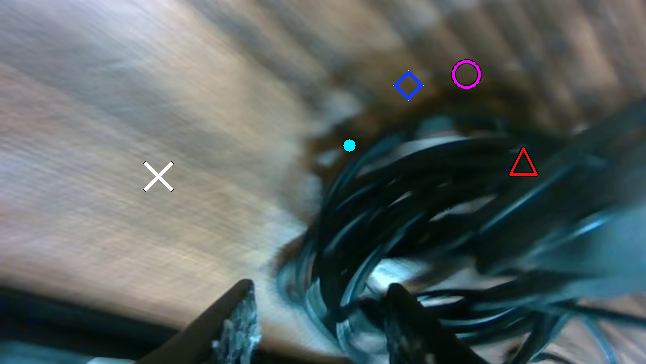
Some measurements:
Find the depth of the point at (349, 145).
roughly 0.079 m

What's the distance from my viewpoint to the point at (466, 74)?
roughly 0.069 m

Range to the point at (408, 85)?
roughly 0.070 m

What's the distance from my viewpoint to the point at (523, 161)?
roughly 0.085 m

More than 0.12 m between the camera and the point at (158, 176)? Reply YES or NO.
NO

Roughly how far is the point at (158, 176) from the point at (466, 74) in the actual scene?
roughly 0.076 m

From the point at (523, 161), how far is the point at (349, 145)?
roughly 0.047 m

